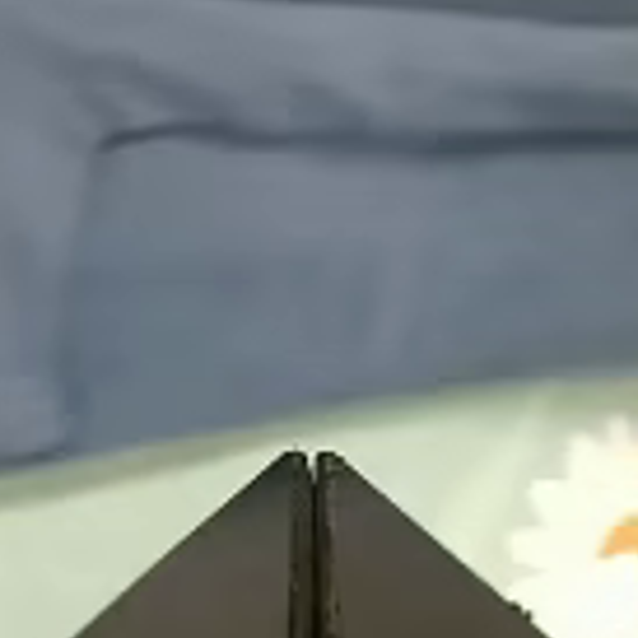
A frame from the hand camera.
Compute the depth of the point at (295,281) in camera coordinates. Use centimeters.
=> 34.0 cm
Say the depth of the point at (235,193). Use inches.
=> 12.9 in
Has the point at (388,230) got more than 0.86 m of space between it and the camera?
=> no
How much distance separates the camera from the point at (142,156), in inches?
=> 12.4 in
